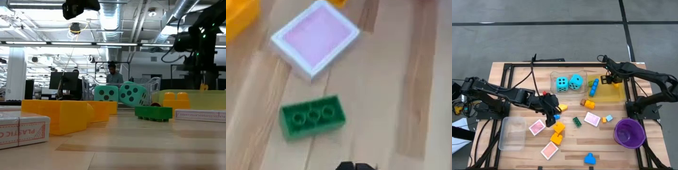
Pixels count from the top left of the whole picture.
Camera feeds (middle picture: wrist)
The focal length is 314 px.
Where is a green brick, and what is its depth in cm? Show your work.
Pixel: (313, 118)
Edges: (280, 124), (341, 111)
Size in the image = √((341 − 280)² + (124 − 111)²) = 62 px
True size ≈ 6.9 cm
Distance = focal length × true size / size in the image = 314 × 6.9 / 62 = 34.9 cm
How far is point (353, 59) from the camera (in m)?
0.39
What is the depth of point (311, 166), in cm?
32.9
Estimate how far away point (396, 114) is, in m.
0.38
